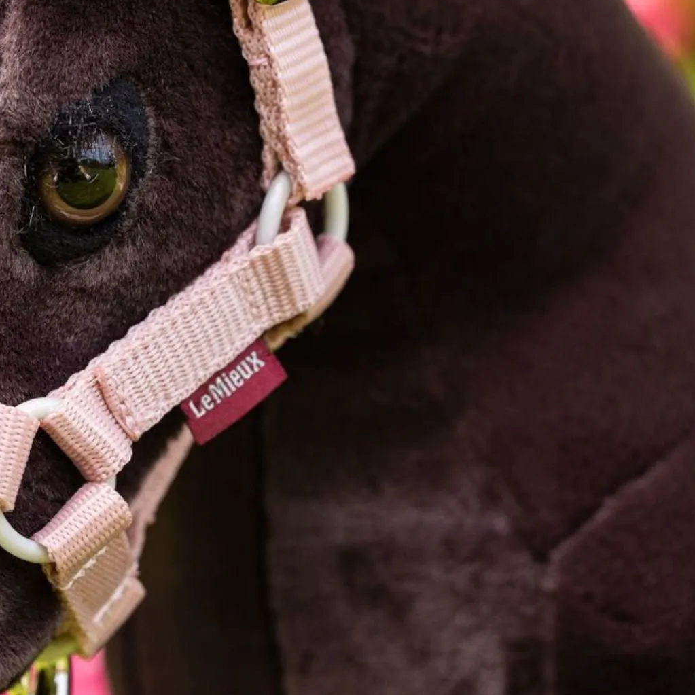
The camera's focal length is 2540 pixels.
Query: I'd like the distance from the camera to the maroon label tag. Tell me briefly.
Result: That's 42.1 cm.
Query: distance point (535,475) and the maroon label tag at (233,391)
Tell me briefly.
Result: Straight line: 6.5 cm.
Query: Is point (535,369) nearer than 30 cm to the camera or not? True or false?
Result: False
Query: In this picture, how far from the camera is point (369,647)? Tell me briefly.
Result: The depth is 46.6 cm.
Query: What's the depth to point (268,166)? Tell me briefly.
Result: I'd estimate 41.5 cm.
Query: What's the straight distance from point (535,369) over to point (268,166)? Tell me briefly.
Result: The distance is about 7.2 cm.
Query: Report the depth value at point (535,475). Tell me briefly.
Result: I'd estimate 45.1 cm.
